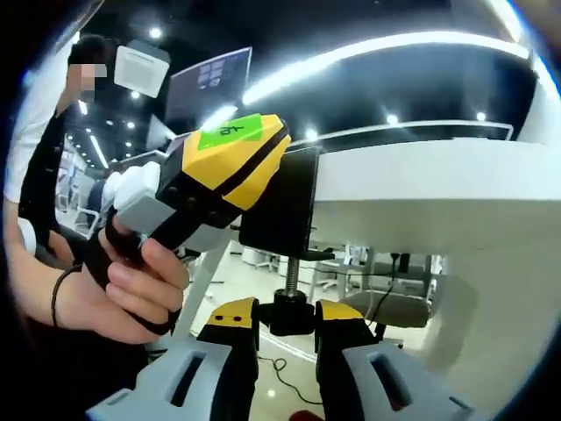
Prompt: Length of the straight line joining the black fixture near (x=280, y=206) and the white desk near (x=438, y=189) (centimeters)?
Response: 7.0 cm

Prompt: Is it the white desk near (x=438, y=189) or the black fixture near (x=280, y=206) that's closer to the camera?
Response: the white desk

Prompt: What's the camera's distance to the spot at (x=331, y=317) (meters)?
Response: 0.079 m

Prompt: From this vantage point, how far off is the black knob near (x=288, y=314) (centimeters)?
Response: 9.7 cm

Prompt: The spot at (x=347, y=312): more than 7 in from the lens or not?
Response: no

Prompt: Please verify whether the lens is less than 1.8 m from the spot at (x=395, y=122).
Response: no

